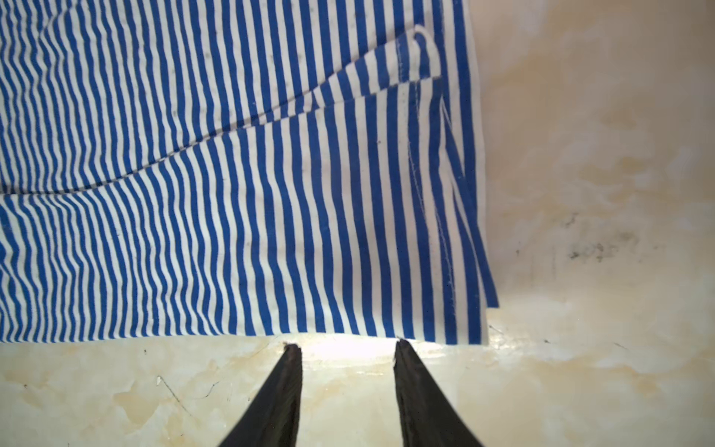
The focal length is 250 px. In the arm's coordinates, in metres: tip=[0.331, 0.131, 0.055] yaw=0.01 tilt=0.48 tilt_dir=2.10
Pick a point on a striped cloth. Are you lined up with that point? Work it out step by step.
Striped cloth: pixel (239, 166)
Going straight down, the gripper lands at: (364, 309)
Gap right in the image ≈ -0.072 m
Gap up in the image ≈ 0.073 m
Image right, in the arm's axes = (cos(yaw), sin(yaw)) = (cos(0.01), sin(0.01)) = (1.000, 0.010)
Image up, in the arm's axes = (-sin(yaw), cos(yaw)) = (-0.010, 1.000)
Move = gap right × image right + gap up × image up = -0.072 × (1.000, 0.010) + 0.073 × (-0.010, 1.000) = (-0.073, 0.072) m
Goal = tip + move = (0.331, 0.131) + (-0.073, 0.072) = (0.258, 0.203) m
Length of the move = √((-0.073)² + 0.072²) = 0.103 m
Lined up (within 0.02 m)? 0.103 ≥ 0.02, so no
